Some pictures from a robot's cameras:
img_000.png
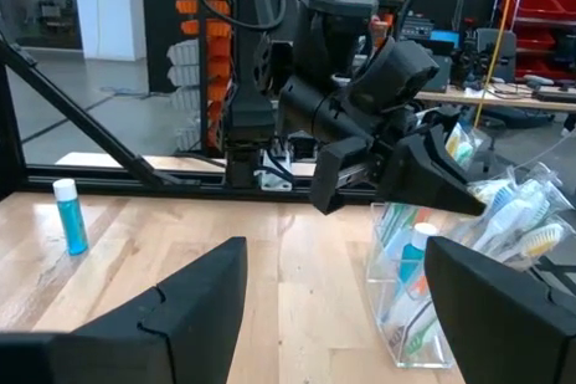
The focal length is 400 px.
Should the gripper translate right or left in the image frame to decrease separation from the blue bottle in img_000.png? left
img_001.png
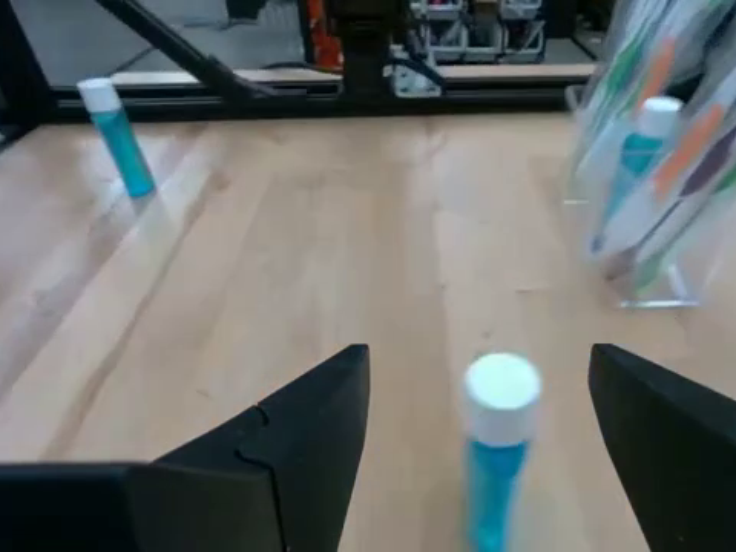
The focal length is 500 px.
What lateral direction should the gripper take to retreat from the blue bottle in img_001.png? left
